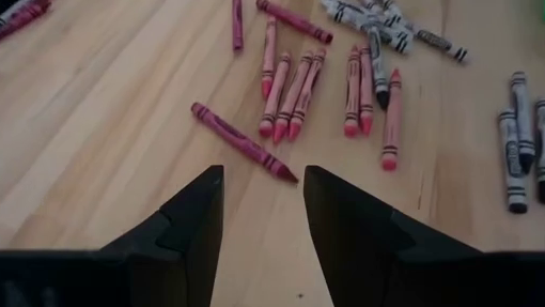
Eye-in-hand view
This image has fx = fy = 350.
Prompt: In a copy of this image mirrored left-to-right, is the red-pink crayon at (234, 137) to the right or left of the dark pink crayon at (35, 11)?
a) left
b) right
Response: a

Prompt: Zoomed in at the bottom of this image and scrolling up, which of the dark pink crayon at (35, 11) or the red-pink crayon at (234, 137) comes into view first?
a) the red-pink crayon
b) the dark pink crayon
Response: a

Prompt: Plotting raw top-origin pixel (x, y) centers on a standard y-up chart, which point sits nearer the chart's top, the red-pink crayon at (234, 137) or the dark pink crayon at (35, 11)?
a) the red-pink crayon
b) the dark pink crayon
Response: a

Prompt: To list the dark pink crayon at (35, 11) after the red-pink crayon at (234, 137) when naming things across the image from one edge to the other, which edge, right or left, do you begin at?
a) left
b) right
Response: b

